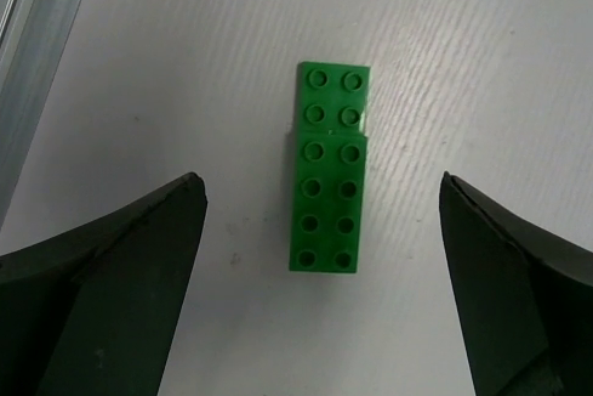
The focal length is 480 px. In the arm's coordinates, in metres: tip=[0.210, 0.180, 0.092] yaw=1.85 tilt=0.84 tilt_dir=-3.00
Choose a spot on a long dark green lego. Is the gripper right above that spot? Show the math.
Long dark green lego: at (331, 148)
Going straight down, the gripper lands at: (306, 161)
Error right in the picture ≈ 0.011 m
Error up in the picture ≈ 0.005 m
Picture right, in the arm's axes = (cos(yaw), sin(yaw)) = (cos(1.85), sin(1.85)) = (-0.276, 0.961)
Picture up, in the arm's axes = (-sin(yaw), cos(yaw)) = (-0.961, -0.276)
Move = error right × picture right + error up × picture up = 0.011 × (-0.276, 0.961) + 0.005 × (-0.961, -0.276) = (-0.008, 0.009) m
Goal = tip + move = (0.210, 0.180) + (-0.008, 0.009) = (0.202, 0.189) m
Length of the move = √((-0.008)² + 0.009²) = 0.012 m
Lined up (within 0.02 m)? 0.012 < 0.02, so yes
